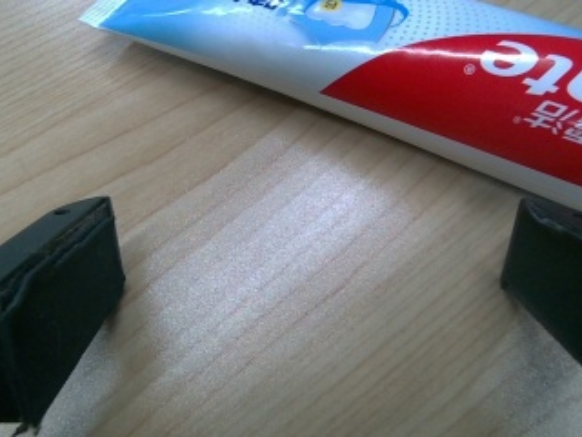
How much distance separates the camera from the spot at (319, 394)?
8.9 cm
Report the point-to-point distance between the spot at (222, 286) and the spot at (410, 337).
4.7 cm
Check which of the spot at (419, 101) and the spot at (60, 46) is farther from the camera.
the spot at (60, 46)
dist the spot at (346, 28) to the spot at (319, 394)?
8.7 cm
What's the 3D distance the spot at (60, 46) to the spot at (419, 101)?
11.2 cm
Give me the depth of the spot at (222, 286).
9.7 cm
